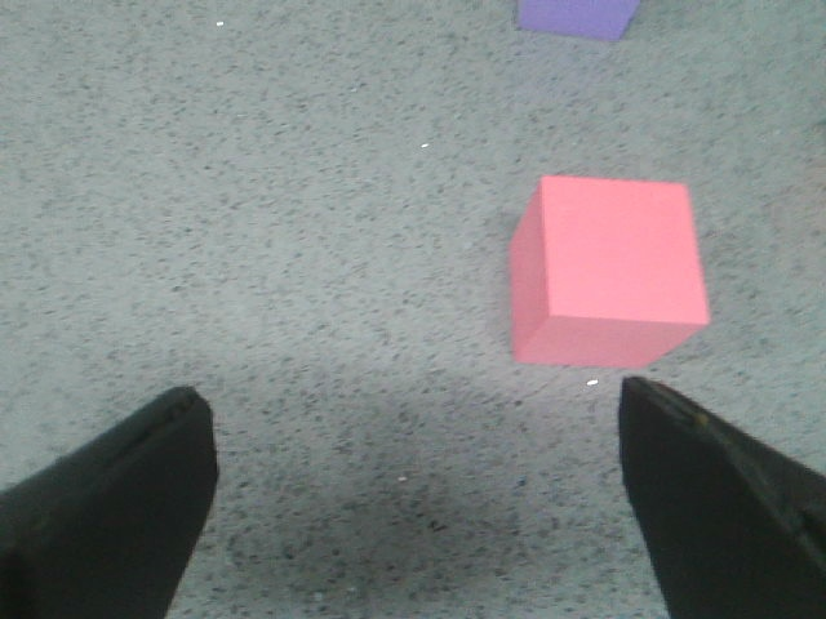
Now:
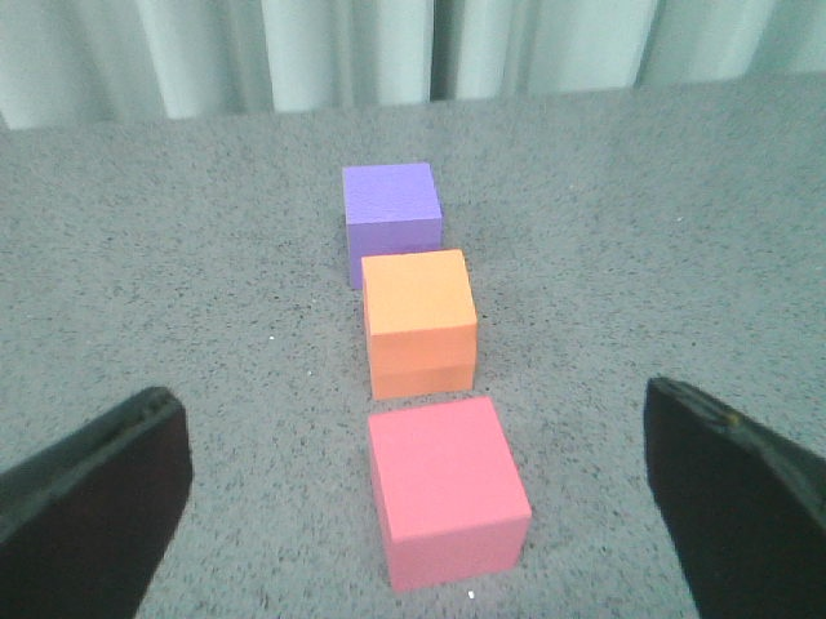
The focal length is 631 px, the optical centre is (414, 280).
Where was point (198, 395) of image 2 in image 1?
[333, 112]
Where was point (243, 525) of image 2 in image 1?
[370, 259]
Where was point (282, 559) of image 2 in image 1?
[406, 301]
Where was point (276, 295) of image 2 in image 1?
[430, 17]
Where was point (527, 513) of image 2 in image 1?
[703, 323]
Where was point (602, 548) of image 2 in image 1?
[742, 374]
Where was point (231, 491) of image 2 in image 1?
[361, 223]
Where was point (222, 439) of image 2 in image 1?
[356, 166]
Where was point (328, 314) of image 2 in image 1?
[486, 53]
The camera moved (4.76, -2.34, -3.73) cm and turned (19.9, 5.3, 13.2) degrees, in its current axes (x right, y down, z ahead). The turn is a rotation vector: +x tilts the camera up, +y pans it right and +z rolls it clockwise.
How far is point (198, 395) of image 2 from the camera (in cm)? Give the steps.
Same point in image 1: (333, 112)
Lens distortion: small
Without the rotation = (333, 112) rotated by (-19.9, -5.3, -13.2) degrees = (265, 362)
Shift in x = 265 - 198 = 67 px
Pixels from centre = 265 - 414 = -149 px
Depth = (focal length * move right - pixels from centre * move ahead) / shift = (631 * 4.76 - (-149) * (-3.73)) / 67 = (3003.56 - 555.77) / 67 = 2447.79 / 67 = 36.5 cm
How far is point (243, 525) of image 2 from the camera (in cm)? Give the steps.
Same point in image 1: (370, 259)
Lens distortion: small
Without the rotation = (370, 259) rotated by (-19.9, -5.3, -13.2) degrees = (329, 503)
Shift in x = 329 - 243 = 86 px
Pixels from centre = 329 - 414 = -85 px
Depth = (focal length * move right - pixels from centre * move ahead) / shift = (631 * 4.76 - (-85) * (-3.73)) / 86 = (3003.56 - 317.05) / 86 = 2686.51 / 86 = 31.2 cm
